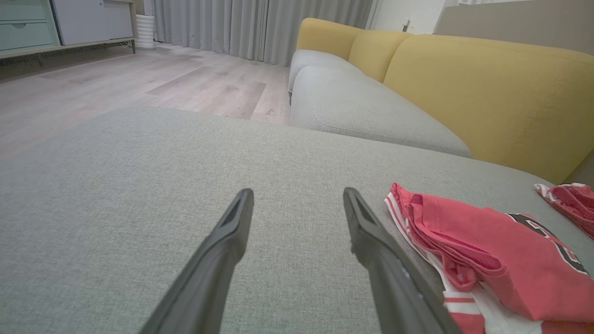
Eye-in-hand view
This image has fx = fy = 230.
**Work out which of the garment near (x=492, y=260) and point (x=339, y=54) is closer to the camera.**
garment near (x=492, y=260)

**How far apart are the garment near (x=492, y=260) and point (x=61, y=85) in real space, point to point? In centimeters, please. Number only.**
214.5

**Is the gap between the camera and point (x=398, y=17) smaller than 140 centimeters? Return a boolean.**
False

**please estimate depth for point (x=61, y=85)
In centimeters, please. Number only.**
136.8

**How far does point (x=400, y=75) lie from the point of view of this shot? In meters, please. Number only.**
1.363

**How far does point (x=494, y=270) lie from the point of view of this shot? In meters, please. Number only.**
0.158

